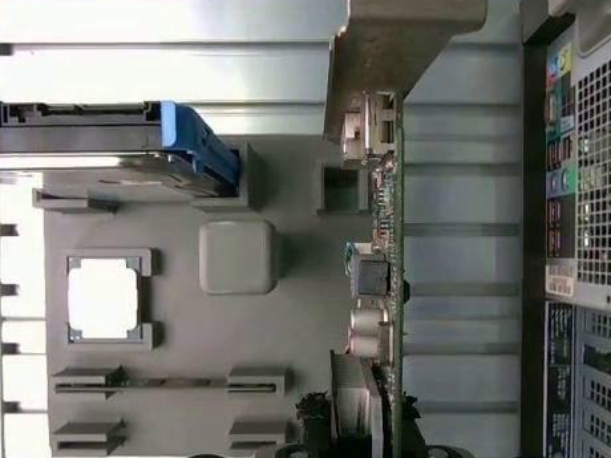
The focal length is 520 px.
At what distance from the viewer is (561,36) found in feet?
1.01

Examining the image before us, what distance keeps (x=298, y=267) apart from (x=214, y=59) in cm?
14.9

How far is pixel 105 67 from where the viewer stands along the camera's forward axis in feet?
1.18

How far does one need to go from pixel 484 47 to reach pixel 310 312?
20.8 centimetres

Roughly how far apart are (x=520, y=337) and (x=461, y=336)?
0.121 feet

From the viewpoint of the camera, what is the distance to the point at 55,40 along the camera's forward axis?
14.27 inches

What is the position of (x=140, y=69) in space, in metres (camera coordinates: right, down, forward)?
(-0.109, -0.105, 0.359)

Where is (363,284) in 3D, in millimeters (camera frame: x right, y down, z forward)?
(16, 15, 141)

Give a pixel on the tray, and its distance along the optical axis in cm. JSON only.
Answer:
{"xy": [170, 328], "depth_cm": 34.3}

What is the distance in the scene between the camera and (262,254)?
20.2cm

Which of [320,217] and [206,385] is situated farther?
[320,217]

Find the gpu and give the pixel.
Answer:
(391, 250)

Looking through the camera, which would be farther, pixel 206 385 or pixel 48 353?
pixel 48 353

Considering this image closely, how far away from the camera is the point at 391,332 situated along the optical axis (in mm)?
133

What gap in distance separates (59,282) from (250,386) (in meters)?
0.14

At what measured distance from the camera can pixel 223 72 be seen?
355 mm

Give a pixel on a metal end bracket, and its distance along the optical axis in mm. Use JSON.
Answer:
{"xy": [393, 17], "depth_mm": 95}

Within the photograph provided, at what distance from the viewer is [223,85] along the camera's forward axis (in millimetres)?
355

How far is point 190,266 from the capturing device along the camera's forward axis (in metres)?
0.34

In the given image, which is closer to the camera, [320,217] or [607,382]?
[607,382]
